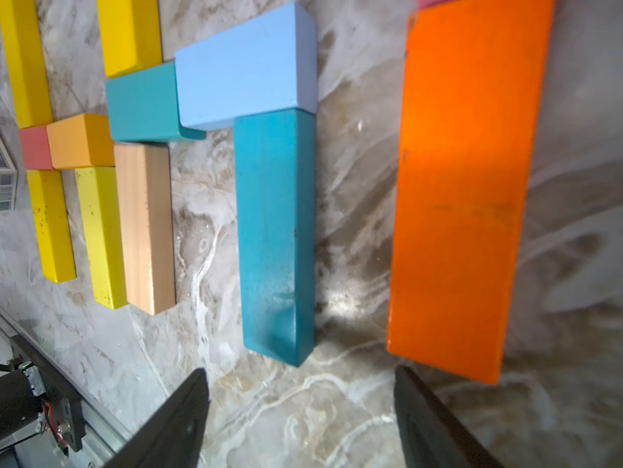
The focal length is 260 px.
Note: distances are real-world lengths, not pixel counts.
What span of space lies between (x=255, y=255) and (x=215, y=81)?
64 mm

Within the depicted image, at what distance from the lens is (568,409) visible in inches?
2.99

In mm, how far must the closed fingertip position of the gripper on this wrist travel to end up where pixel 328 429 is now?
40

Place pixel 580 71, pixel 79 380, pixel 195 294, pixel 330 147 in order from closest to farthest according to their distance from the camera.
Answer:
pixel 580 71 → pixel 330 147 → pixel 195 294 → pixel 79 380

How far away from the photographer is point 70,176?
206mm

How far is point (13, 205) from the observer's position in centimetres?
28.6

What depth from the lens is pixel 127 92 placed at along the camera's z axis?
127mm

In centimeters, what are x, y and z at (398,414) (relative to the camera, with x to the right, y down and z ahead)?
(3.1, 6.0, 9.5)

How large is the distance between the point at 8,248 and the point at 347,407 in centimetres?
47.0

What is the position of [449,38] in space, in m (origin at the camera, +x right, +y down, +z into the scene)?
(0.033, -0.044, 0.064)

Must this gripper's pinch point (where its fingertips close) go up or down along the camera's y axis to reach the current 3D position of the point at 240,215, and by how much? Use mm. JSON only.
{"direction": "up", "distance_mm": 57}

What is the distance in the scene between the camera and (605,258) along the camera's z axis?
0.221ft

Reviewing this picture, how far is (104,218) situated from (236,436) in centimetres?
14.9

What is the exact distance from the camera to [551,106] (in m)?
0.07

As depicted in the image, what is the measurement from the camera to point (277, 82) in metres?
0.09

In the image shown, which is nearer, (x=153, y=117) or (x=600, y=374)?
(x=600, y=374)

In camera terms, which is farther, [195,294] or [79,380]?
[79,380]

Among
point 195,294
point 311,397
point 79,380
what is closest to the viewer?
point 311,397

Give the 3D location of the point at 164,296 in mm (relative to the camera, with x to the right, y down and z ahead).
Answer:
(-87, 34, 152)

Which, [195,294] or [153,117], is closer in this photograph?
[153,117]

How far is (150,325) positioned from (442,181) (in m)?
0.20

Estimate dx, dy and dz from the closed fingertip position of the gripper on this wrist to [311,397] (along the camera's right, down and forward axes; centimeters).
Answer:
(0.2, 1.9, 2.5)

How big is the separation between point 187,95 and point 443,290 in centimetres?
11.6

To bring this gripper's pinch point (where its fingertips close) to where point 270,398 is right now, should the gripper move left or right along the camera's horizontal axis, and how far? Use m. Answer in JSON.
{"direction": "left", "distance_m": 0.018}

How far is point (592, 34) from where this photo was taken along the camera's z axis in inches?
2.46

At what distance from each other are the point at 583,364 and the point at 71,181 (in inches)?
12.18

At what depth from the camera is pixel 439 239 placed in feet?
0.23
